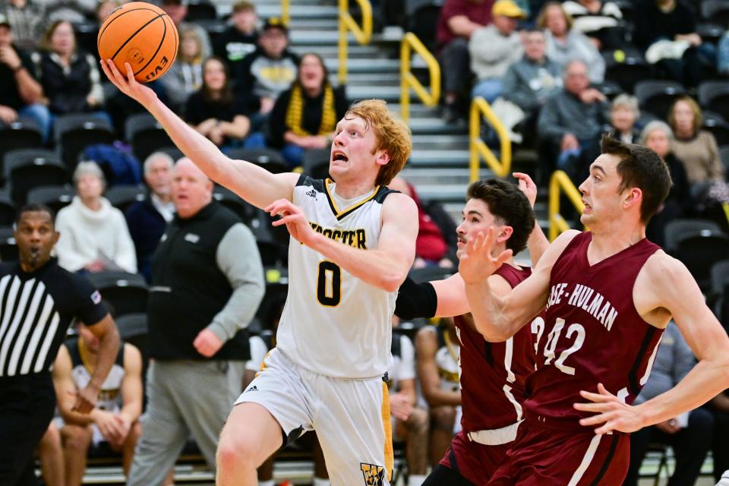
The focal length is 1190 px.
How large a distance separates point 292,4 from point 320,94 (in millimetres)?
4290

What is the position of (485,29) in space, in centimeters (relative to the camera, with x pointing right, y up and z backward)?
(135, 238, -1330)

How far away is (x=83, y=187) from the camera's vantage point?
394 inches

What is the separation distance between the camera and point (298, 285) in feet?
18.2

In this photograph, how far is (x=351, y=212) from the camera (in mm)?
5566

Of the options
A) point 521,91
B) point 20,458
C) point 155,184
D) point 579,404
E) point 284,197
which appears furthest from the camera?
point 521,91

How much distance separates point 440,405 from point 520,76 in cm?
505

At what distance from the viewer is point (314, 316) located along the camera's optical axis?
216 inches

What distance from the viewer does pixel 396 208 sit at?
549 cm

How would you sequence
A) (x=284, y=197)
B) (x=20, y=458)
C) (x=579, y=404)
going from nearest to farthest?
(x=579, y=404)
(x=284, y=197)
(x=20, y=458)

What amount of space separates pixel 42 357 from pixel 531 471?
370 cm

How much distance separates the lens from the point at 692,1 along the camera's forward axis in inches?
663

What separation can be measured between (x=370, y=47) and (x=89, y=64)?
14.3ft

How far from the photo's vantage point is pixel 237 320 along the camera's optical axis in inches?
311

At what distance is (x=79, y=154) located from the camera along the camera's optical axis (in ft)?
37.5

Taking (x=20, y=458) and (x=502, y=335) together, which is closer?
(x=502, y=335)

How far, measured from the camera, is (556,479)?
4750 millimetres

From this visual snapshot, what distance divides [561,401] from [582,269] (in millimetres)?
545

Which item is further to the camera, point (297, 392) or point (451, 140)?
point (451, 140)

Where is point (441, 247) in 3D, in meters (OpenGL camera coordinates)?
(0.70, -0.04, -10.86)

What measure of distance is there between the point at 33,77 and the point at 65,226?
8.36 ft

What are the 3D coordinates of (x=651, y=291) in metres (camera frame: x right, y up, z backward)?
(1.13, -0.19, -4.69)
